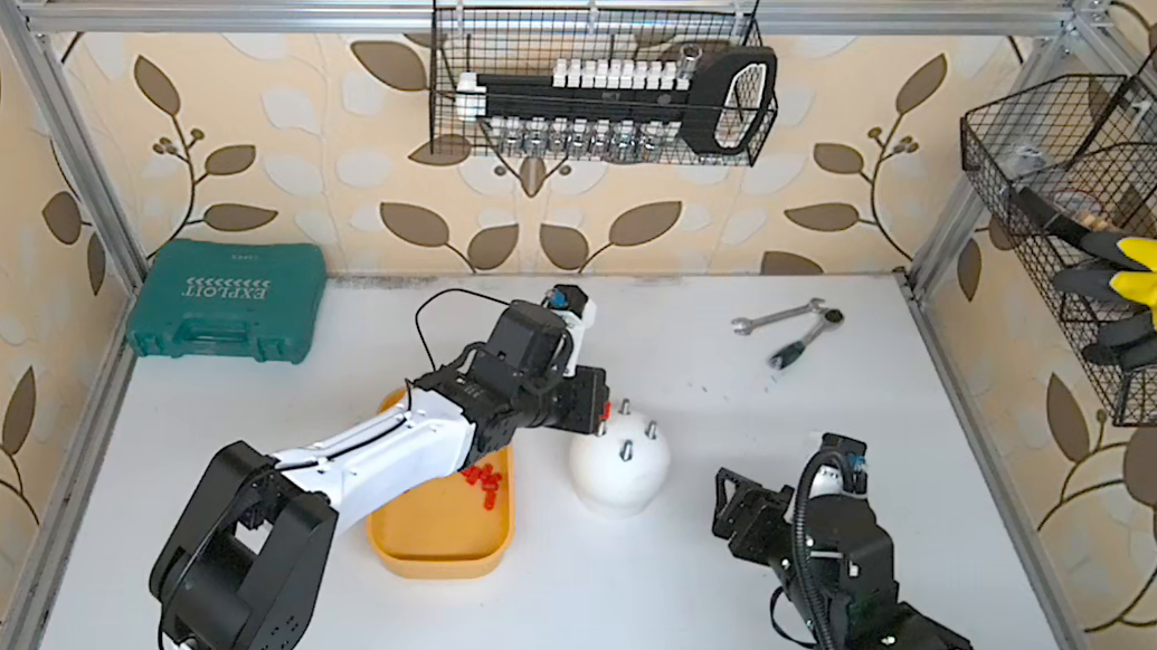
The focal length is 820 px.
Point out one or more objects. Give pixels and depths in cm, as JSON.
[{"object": "black pliers in basket", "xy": [1129, 337], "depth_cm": 65.0}, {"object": "green plastic tool case", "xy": [197, 299], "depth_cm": 113.9}, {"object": "silver combination wrench", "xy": [743, 324], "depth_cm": 116.9}, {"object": "socket set holder rail", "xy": [714, 98], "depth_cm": 85.2}, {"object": "green handled ratchet wrench", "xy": [785, 355], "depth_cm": 111.5}]
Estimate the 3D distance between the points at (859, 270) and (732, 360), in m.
0.286
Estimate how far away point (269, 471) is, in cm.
53.5
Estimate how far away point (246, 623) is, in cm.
50.4
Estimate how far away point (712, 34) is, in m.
0.944
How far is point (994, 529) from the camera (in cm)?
97.6
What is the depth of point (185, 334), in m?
1.121
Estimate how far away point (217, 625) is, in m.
0.509
